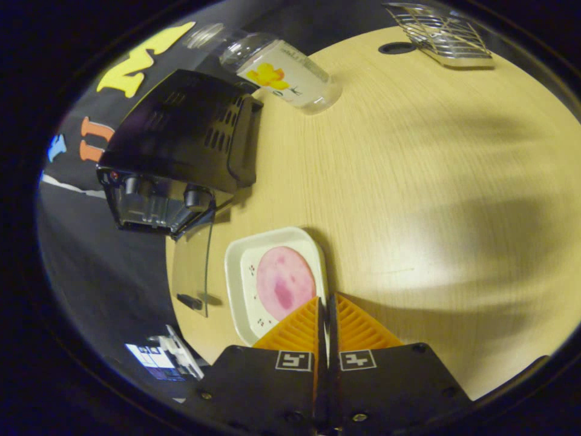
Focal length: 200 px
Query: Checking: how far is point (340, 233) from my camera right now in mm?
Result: 140 mm
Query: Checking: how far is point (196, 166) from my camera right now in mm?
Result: 181 mm
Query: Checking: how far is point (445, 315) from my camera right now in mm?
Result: 74 mm
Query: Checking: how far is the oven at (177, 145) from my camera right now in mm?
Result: 168 mm
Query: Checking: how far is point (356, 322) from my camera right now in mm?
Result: 94 mm
